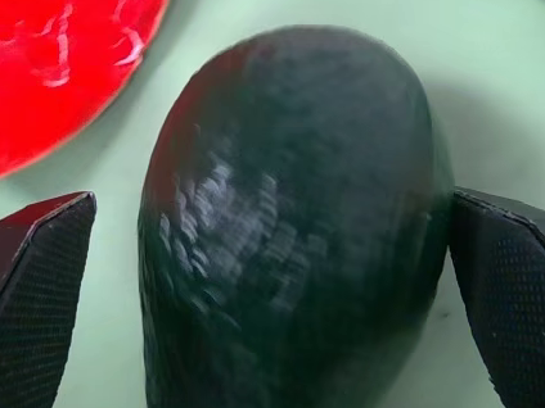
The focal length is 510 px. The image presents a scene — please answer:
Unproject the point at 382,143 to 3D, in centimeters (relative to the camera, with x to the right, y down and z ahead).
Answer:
(1.7, -1.0, 8.3)

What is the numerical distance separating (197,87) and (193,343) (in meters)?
0.044

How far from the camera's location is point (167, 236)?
8.3 cm

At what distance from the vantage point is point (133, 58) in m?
0.134

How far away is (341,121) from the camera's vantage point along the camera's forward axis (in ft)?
0.269

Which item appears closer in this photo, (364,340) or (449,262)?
(364,340)

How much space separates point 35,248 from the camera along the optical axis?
0.234 ft

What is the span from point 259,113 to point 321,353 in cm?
3.8

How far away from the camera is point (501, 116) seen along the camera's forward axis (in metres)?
0.122

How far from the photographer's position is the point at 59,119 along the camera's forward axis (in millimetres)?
126

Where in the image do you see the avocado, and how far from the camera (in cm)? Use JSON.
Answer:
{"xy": [291, 245], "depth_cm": 7.7}

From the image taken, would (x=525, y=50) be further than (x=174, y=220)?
Yes

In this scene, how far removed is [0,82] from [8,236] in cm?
6.3

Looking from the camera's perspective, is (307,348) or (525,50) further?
(525,50)

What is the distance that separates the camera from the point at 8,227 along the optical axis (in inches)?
2.91

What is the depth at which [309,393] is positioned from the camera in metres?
0.081

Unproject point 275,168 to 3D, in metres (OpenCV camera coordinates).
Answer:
(0.000, -0.006, 0.079)
